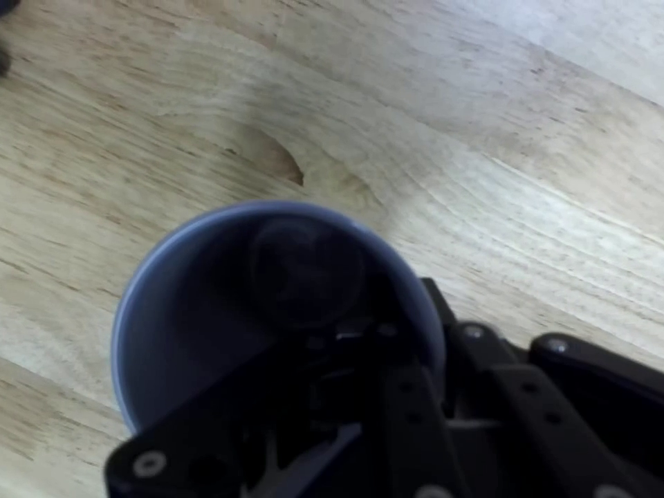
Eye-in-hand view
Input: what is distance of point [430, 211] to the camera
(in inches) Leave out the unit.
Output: 9.7
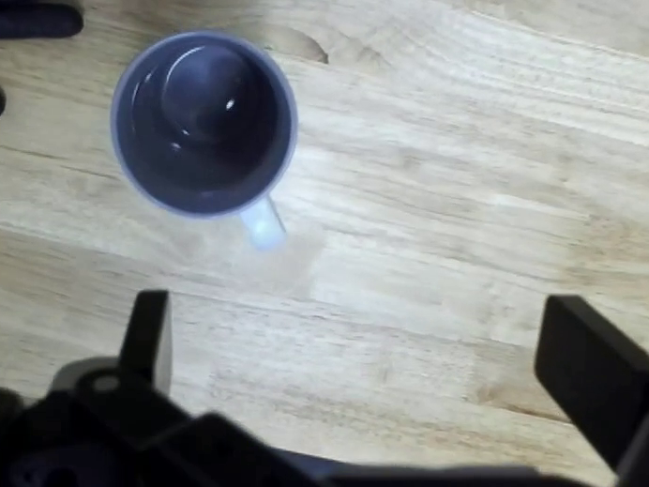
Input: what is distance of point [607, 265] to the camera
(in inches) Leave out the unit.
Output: 19.6
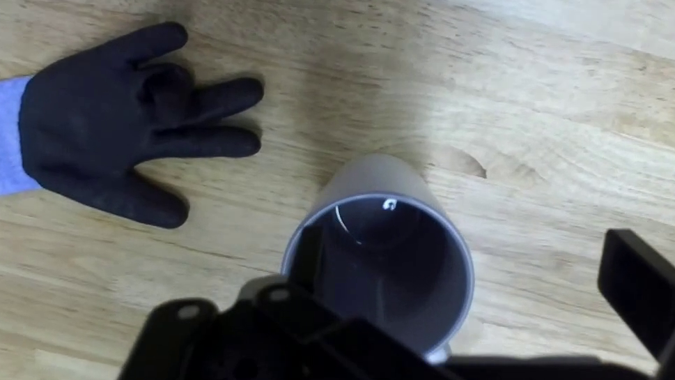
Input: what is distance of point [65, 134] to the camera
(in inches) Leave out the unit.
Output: 13.0
